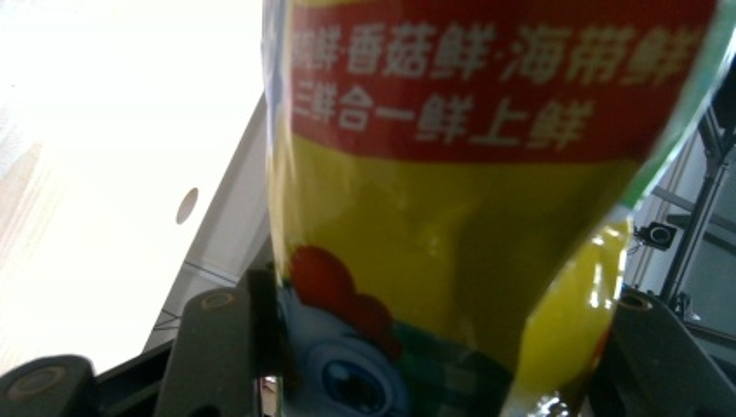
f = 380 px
Prompt: please estimate depth for the pouch near (460, 200)
Reply in plain English. (Use n/a if it's out of view.)
Response: Somewhere near 52 mm.

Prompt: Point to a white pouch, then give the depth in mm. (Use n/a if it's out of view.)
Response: n/a

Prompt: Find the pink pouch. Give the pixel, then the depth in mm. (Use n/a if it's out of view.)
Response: n/a

